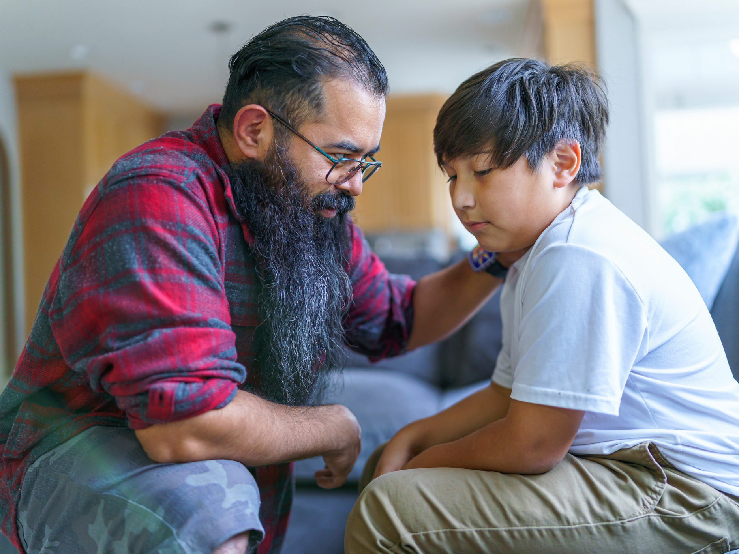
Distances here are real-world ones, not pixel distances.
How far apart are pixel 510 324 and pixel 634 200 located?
3.74 m

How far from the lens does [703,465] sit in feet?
2.94

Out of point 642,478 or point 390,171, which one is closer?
point 642,478

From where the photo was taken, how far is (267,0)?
15.1ft

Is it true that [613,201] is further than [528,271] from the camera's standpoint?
Yes

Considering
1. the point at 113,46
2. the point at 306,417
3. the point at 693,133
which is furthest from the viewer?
the point at 693,133

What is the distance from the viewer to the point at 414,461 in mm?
1045

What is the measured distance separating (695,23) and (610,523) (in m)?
4.75

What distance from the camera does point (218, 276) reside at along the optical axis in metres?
0.93

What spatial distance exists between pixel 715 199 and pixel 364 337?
6469mm

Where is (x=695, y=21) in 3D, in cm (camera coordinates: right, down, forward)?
(238, -187, 451)

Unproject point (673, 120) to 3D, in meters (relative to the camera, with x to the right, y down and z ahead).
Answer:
(3.31, -1.71, 6.73)

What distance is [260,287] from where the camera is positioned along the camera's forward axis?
42.6 inches

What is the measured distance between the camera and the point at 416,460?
1.04m

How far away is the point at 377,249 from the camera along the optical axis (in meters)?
7.12

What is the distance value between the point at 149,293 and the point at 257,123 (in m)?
0.41

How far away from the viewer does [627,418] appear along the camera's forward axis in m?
0.92

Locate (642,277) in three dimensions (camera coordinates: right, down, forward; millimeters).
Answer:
(385, 1, 872)

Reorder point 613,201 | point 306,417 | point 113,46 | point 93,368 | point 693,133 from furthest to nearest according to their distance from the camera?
point 693,133
point 113,46
point 613,201
point 306,417
point 93,368

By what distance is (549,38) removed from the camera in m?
4.65

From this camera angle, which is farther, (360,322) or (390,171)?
(390,171)

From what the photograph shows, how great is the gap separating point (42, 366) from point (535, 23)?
499 centimetres

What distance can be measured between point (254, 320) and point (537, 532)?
1.83 ft
